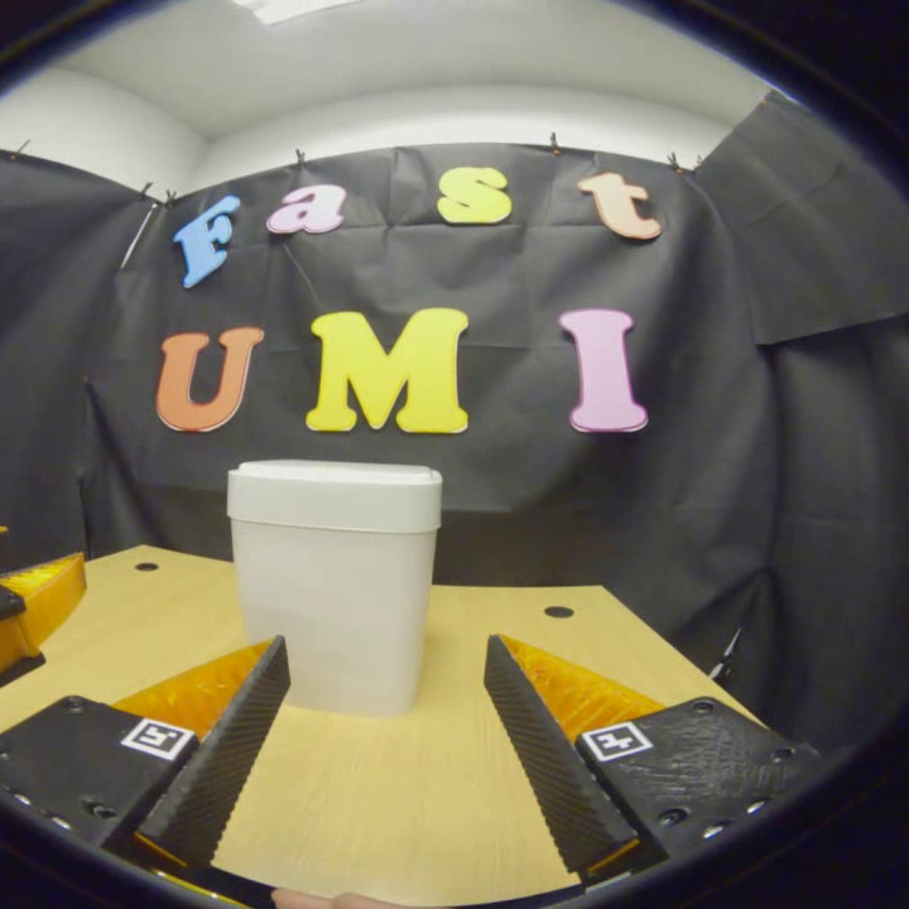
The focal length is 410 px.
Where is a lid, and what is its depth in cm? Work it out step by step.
Pixel: (303, 494)
Edge pixels: (229, 491), (440, 500)
Apparent size = √((440 - 229)² + (500 - 491)²) = 211 px
Physical size ≈ 19.0 cm
Depth = focal length · physical size / apparent size = 410 · 19.0 / 211 = 36.9 cm
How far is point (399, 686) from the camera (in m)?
0.368
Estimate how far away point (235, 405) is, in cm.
91.3
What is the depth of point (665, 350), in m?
0.688
